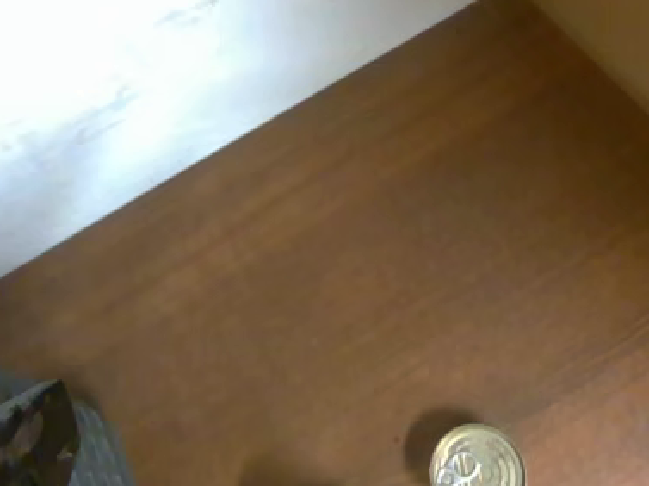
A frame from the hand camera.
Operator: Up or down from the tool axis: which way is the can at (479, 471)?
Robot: Down
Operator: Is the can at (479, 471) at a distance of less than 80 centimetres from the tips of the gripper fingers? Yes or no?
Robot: Yes
